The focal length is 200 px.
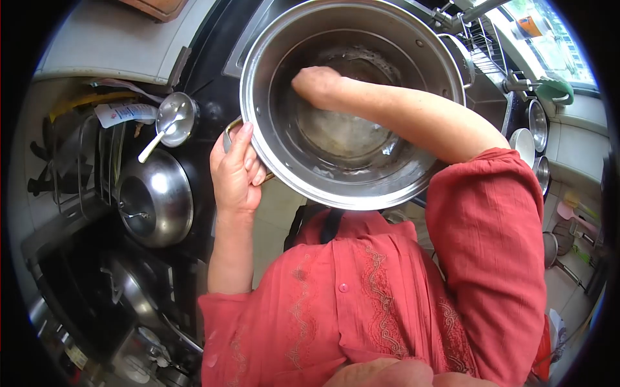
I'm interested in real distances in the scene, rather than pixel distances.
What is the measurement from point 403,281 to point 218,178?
0.798ft

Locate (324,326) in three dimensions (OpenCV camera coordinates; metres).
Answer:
(0.013, 0.141, 0.191)

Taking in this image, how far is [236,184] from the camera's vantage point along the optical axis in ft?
0.718

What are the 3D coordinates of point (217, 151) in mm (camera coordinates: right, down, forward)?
(-123, -65, 232)

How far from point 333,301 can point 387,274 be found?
0.073 meters

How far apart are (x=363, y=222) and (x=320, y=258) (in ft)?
0.510

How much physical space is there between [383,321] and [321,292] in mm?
91

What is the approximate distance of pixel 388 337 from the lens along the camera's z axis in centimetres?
15.5

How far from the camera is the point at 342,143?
1.277 ft

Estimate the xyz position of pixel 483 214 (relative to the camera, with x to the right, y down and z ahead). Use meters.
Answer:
(0.149, 0.011, 0.126)

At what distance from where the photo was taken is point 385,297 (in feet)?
0.616

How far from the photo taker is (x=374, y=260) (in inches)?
9.25

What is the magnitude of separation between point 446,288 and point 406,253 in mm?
71

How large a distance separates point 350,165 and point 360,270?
0.222m

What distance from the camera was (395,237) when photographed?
0.844ft

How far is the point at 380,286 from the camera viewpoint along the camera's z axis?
20.3 centimetres

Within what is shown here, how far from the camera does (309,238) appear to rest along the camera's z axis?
41.8 cm

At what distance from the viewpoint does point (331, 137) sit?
0.386 metres
